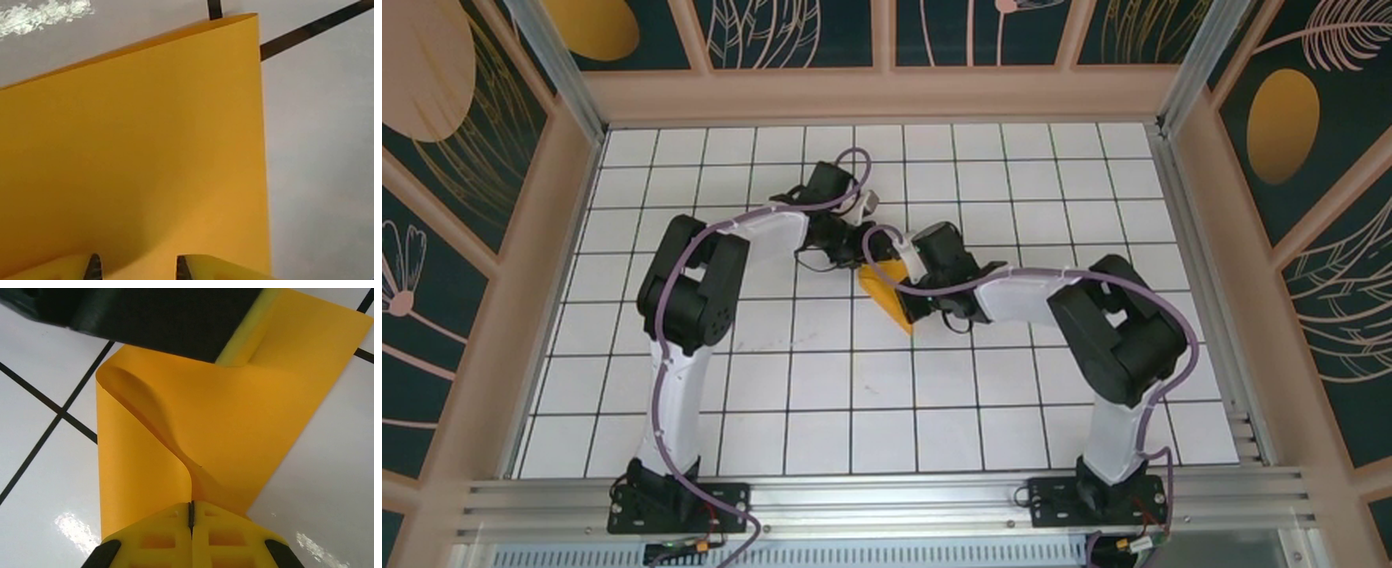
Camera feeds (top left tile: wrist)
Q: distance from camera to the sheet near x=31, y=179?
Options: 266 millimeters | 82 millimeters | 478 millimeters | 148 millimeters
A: 82 millimeters
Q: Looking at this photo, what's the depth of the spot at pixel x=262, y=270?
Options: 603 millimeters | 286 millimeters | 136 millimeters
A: 136 millimeters
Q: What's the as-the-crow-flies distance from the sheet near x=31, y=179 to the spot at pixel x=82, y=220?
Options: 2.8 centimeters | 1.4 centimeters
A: 1.4 centimeters
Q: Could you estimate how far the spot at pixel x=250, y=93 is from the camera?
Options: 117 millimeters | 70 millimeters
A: 117 millimeters
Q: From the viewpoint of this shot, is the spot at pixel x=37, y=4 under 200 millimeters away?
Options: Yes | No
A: Yes
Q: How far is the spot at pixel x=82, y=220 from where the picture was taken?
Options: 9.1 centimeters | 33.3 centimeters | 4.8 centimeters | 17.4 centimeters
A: 9.1 centimeters
